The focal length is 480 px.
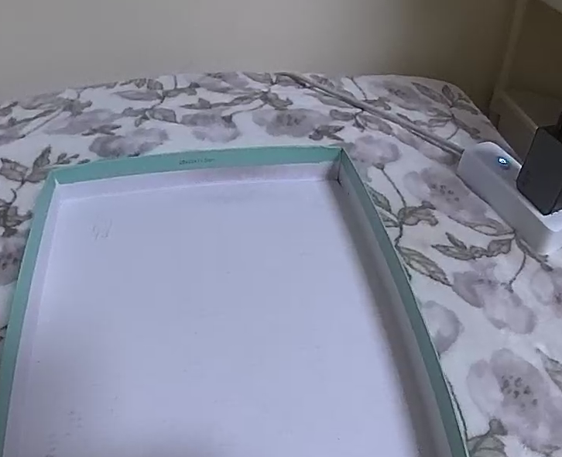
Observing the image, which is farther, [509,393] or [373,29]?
[373,29]

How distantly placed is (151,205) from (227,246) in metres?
0.07

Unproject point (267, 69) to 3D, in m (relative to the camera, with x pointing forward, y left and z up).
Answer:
(0.575, 0.009, 0.200)

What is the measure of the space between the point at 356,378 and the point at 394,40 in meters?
0.48

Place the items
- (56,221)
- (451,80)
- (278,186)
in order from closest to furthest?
(56,221), (278,186), (451,80)

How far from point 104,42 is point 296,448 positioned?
0.49m

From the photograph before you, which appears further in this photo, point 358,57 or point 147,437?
point 358,57

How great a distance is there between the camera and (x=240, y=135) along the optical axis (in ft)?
1.45

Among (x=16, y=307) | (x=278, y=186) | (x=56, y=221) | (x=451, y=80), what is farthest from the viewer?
(x=451, y=80)

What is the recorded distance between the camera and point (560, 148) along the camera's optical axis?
0.33m

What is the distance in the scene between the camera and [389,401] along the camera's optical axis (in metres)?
0.25

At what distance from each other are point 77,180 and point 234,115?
0.579 ft

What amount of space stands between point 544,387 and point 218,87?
429 millimetres

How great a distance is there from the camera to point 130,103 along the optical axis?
0.49 meters

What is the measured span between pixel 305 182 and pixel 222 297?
138mm

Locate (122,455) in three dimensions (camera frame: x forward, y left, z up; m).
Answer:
(0.209, 0.078, -0.112)

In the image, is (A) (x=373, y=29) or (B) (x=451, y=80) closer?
(A) (x=373, y=29)

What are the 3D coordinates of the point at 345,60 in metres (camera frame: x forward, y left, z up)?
(0.587, -0.089, 0.220)

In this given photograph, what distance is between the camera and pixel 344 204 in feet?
1.22

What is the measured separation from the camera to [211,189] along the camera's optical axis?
0.37 m

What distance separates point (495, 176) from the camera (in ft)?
1.29

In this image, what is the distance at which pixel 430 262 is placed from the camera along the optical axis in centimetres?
33.9

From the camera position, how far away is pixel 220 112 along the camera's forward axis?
1.556 ft
